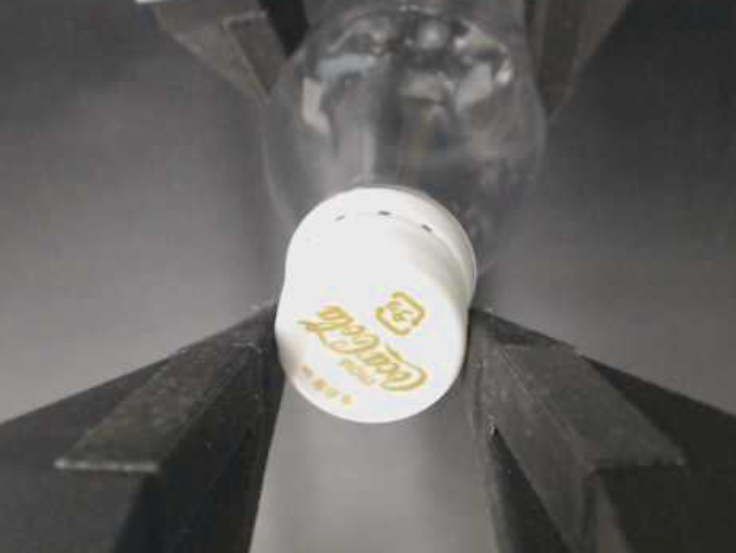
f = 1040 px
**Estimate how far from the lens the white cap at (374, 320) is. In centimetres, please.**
15.7 cm

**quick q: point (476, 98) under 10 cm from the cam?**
No

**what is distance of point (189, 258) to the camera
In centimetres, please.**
39.7 cm

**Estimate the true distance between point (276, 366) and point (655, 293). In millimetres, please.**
252 mm

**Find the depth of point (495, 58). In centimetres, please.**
22.2 cm

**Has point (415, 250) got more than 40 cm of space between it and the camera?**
No

